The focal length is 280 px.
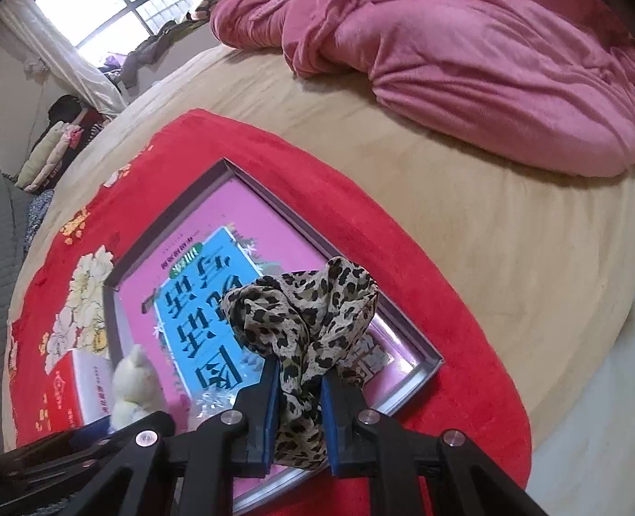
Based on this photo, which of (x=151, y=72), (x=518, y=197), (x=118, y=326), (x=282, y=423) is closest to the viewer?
(x=282, y=423)

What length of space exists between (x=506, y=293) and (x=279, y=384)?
0.17 metres

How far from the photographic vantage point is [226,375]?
19.5cm

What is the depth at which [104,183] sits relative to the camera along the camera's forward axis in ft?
1.64

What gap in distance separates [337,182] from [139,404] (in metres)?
0.24

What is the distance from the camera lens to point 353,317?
0.11 metres

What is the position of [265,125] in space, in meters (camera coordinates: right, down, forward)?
(-0.078, -0.209, 0.396)

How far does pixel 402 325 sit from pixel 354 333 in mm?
60

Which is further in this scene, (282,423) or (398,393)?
(398,393)

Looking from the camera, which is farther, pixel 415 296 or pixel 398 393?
pixel 415 296

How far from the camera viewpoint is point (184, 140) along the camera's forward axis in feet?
1.47

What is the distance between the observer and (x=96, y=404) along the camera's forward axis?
15.2 centimetres

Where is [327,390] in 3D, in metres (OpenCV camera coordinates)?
(0.004, 0.046, 0.090)

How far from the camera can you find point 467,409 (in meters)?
0.13

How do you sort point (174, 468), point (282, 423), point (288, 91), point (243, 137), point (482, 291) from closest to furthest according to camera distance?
point (174, 468) → point (282, 423) → point (482, 291) → point (243, 137) → point (288, 91)

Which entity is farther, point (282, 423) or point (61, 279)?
point (61, 279)

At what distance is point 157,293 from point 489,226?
331mm

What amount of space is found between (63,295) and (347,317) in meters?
0.56

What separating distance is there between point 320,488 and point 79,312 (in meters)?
0.44

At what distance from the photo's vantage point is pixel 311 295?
125 mm

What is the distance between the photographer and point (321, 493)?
0.13 meters

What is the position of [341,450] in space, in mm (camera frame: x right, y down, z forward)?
(7, 52, 62)

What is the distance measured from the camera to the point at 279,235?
0.25m
